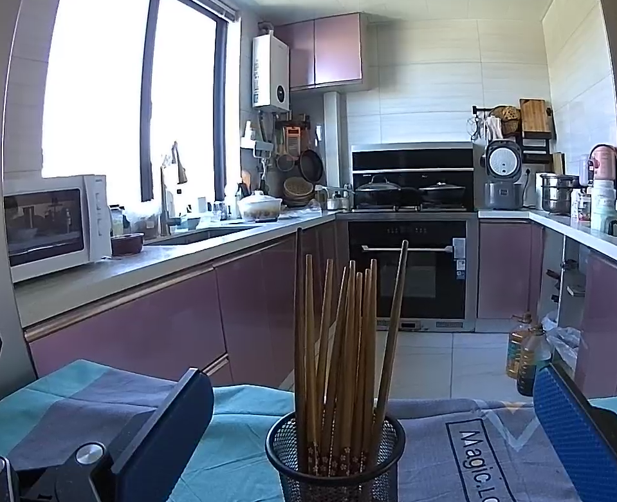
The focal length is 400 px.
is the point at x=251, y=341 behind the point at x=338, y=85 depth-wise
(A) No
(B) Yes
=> A
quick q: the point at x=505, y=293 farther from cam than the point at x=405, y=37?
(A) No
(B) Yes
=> A
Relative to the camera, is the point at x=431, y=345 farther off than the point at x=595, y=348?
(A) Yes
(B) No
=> A
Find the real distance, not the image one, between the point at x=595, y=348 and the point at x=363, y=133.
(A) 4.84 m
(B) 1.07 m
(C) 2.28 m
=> C
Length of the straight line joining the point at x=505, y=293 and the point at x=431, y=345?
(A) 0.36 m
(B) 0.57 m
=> B
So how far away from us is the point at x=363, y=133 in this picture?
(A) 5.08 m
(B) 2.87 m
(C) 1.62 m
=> B
